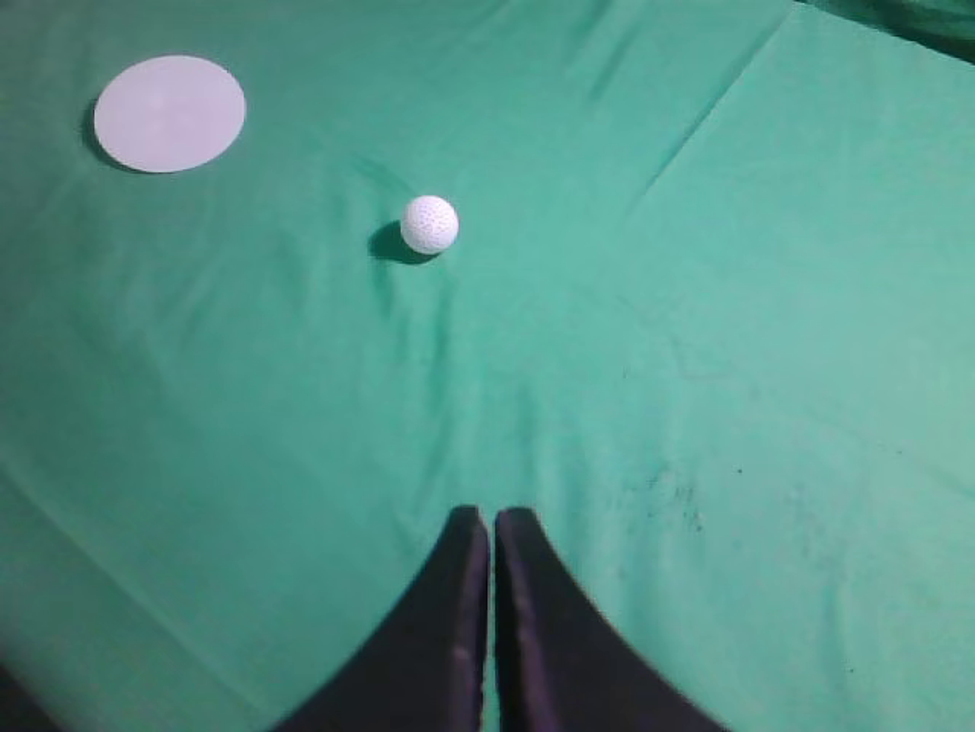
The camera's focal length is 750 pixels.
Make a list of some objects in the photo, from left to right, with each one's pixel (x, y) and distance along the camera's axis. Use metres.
white round disc: [172, 113]; 0.620 m
white golf ball: [428, 223]; 0.509 m

